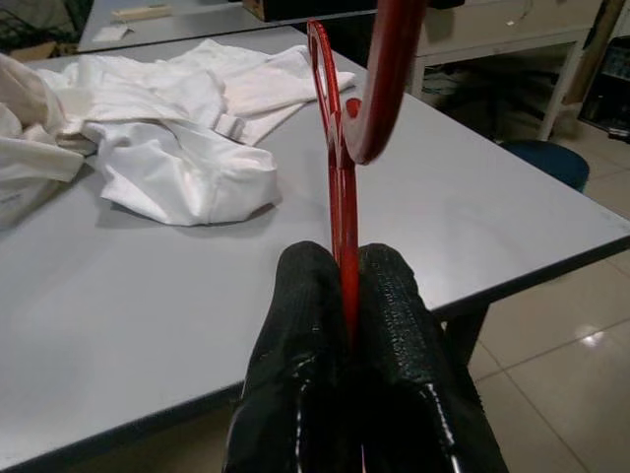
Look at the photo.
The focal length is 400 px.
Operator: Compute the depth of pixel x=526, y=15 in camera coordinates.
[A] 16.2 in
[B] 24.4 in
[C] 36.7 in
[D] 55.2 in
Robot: C
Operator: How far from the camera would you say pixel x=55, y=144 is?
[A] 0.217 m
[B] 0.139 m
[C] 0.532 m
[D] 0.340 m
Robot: D
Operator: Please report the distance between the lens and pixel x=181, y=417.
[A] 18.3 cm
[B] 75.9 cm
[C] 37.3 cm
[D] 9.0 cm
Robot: A
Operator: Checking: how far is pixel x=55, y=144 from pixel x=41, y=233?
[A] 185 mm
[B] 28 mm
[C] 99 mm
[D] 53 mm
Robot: C
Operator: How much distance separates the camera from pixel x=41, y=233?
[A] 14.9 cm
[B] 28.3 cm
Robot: B
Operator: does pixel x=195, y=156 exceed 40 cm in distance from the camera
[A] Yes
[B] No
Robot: B
